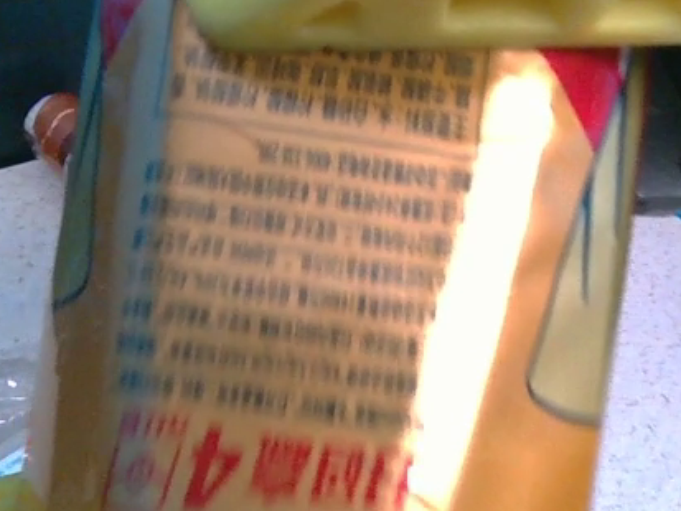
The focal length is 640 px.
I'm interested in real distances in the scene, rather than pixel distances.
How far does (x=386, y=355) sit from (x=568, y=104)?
29 mm

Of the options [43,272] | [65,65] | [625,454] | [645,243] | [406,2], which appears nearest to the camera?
[406,2]

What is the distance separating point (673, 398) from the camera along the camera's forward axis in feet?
1.427

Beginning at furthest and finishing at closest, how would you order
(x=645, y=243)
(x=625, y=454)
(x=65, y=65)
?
(x=645, y=243)
(x=65, y=65)
(x=625, y=454)

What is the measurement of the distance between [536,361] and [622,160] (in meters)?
0.022

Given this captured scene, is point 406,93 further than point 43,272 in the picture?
No

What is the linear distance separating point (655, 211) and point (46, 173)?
19.98 inches

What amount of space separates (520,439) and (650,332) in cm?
47.7

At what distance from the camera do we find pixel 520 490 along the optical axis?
0.193 ft

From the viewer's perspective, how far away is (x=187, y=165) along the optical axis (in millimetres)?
57

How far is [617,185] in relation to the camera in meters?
0.063

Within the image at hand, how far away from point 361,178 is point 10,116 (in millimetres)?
537

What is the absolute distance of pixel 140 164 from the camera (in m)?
0.058

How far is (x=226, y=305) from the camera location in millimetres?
56

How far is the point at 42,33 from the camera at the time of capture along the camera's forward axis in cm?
49.6

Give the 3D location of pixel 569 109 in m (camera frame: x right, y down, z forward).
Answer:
(0.022, -0.014, 0.060)

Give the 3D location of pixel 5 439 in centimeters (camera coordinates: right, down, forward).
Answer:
(-16.1, 8.9, 32.2)

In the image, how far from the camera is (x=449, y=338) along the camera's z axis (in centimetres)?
5.7

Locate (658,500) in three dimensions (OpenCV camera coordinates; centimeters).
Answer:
(19.7, 15.2, 37.6)

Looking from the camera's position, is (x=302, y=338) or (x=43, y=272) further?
(x=43, y=272)

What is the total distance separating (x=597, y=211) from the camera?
0.203ft

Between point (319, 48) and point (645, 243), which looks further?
point (645, 243)
